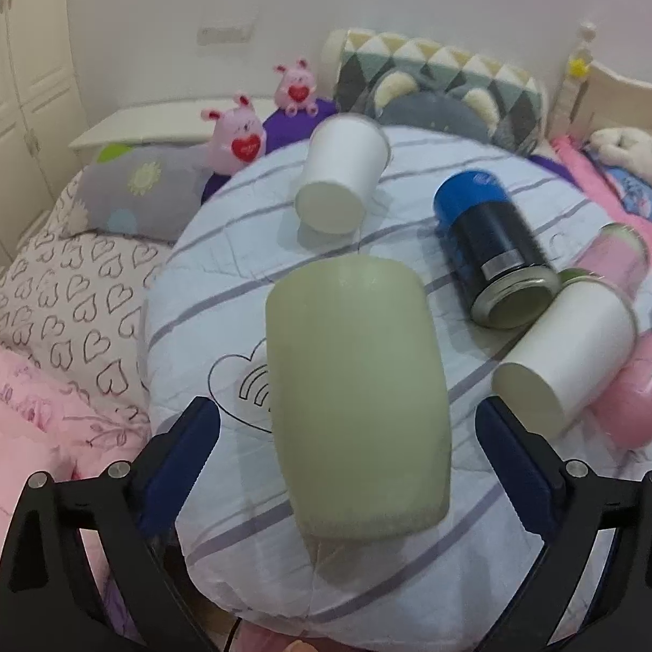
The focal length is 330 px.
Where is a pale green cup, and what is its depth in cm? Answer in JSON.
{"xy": [358, 400], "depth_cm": 10.6}
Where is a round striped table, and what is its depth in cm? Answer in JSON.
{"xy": [224, 298], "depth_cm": 20.6}
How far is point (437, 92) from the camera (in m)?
0.771
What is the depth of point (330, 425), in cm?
10.5
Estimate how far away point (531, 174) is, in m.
0.388
